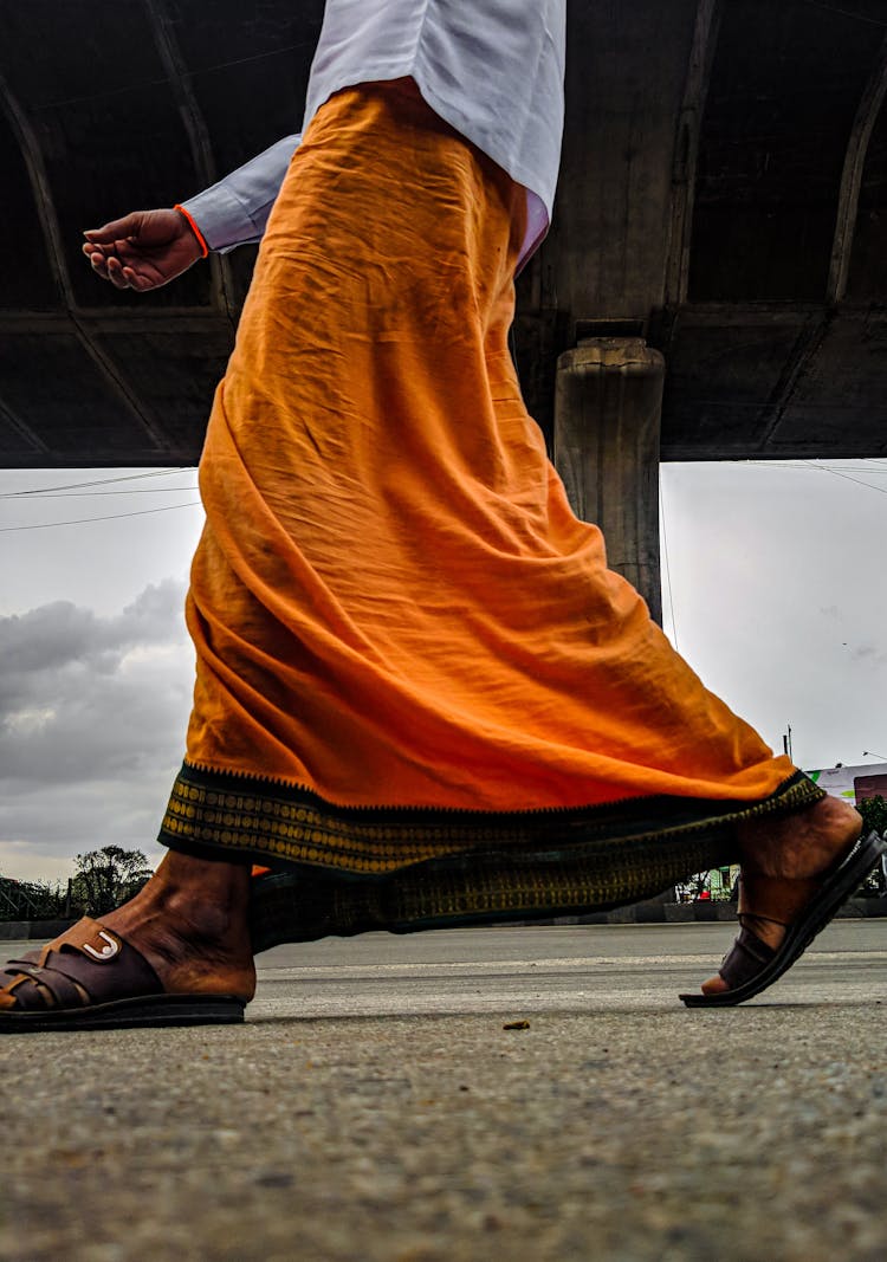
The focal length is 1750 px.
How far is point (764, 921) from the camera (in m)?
1.96
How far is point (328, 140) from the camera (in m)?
2.09
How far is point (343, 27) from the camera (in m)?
2.17
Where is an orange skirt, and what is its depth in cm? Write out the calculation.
Position in the image: (414, 548)
Edges: (325, 107), (477, 839)
Span in pixels = √((477 - 325)² + (839 - 107)²) = 748 px
Physical span ≈ 84.0 cm
Depth = focal length · physical span / span in pixels = 1750 · 84.0 / 748 = 196.5 cm
